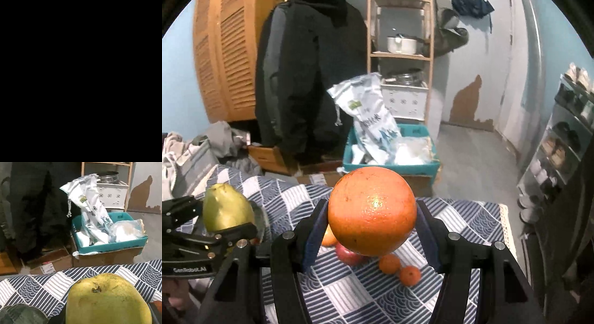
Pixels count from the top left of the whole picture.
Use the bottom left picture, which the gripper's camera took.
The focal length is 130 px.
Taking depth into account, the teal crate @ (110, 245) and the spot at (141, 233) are 17.4 cm apart.
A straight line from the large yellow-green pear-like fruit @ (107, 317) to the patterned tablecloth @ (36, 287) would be 35.2 cm long.
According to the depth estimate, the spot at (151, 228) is 135.8 cm from the camera.
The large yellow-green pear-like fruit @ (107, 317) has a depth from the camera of 6.2 cm.
